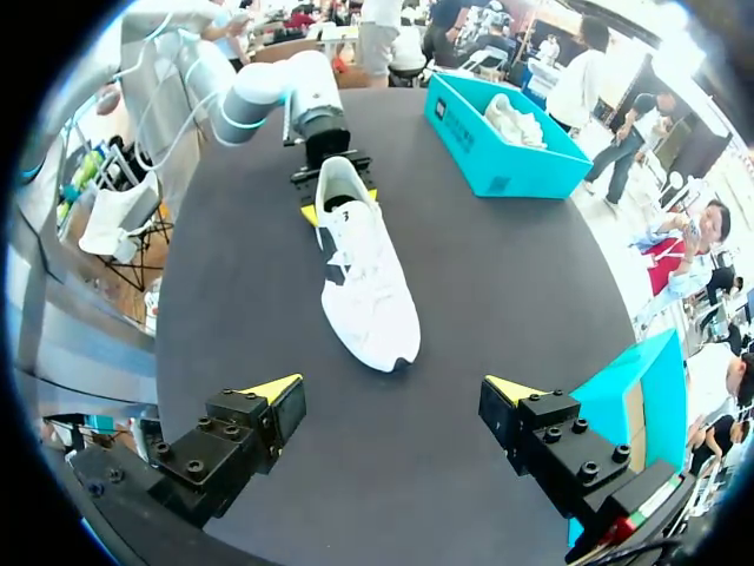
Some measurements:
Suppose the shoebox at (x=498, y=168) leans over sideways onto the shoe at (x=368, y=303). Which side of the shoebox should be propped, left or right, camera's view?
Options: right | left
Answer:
left
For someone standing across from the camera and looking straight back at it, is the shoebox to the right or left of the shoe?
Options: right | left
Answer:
left
